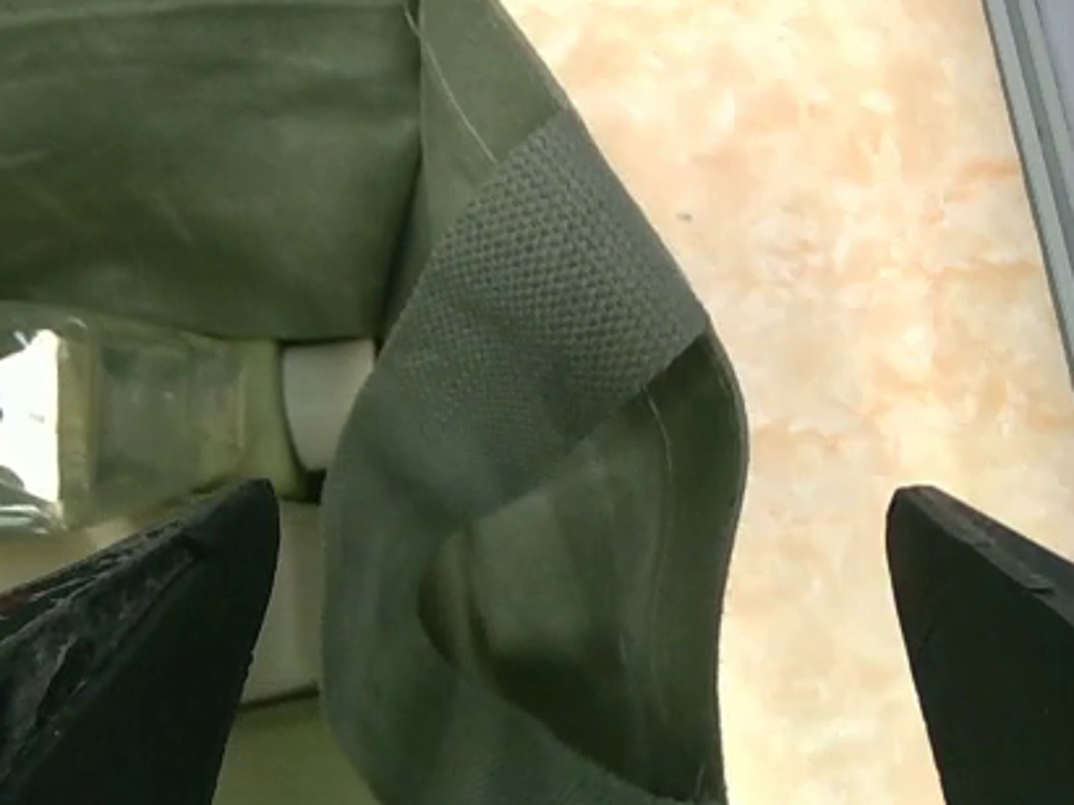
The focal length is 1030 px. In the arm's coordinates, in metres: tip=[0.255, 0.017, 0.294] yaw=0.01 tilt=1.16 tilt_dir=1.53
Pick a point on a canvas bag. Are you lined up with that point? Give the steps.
Canvas bag: at (257, 113)
Going straight down, the gripper lands at: (513, 600)
Error right in the picture: about -0.064 m
Error up in the picture: about 0.087 m
Picture right, in the arm's axes = (cos(yaw), sin(yaw)) = (cos(0.01), sin(0.01)) = (1.000, 0.010)
Picture up, in the arm's axes = (-sin(yaw), cos(yaw)) = (-0.010, 1.000)
Move = error right * picture right + error up * picture up = -0.064 * (1.000, 0.010) + 0.087 * (-0.010, 1.000) = (-0.065, 0.086) m
Target = tip + move = (0.255, 0.017) + (-0.065, 0.086) = (0.190, 0.103) m
Distance to move = sqrt((-0.065)^2 + 0.086^2) = 0.108 m
Lined up (within 0.02 m)? 0.108 >= 0.02, so no
